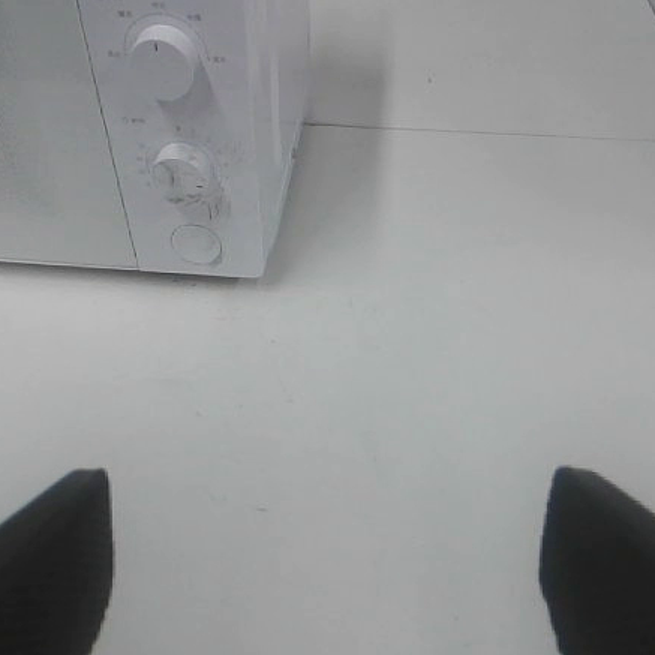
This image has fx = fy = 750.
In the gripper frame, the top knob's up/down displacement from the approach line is 6.3 cm up.
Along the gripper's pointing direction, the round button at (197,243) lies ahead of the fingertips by 41.3 cm.
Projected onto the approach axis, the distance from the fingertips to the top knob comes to 33.9 cm.
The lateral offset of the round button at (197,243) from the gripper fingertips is 8.3 cm left.
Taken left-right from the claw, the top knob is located 8.1 cm left.
